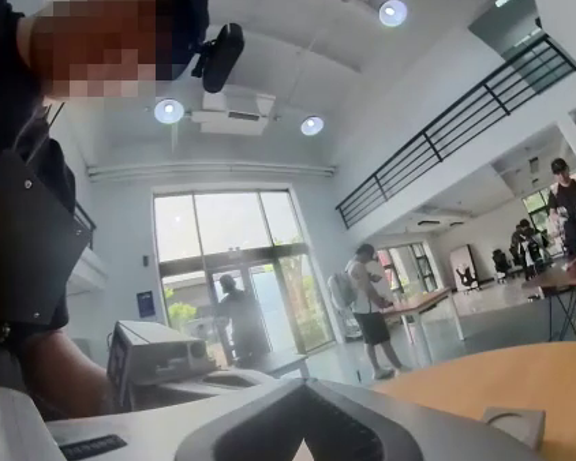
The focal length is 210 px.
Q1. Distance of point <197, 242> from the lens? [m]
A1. roughly 4.712 m

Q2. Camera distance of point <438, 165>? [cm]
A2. roughly 365.2 cm

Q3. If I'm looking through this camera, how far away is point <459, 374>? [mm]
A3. roughly 430 mm

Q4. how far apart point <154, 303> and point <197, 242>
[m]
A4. roughly 1.676 m

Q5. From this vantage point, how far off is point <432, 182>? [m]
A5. roughly 3.809 m

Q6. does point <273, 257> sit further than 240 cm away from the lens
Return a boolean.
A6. true

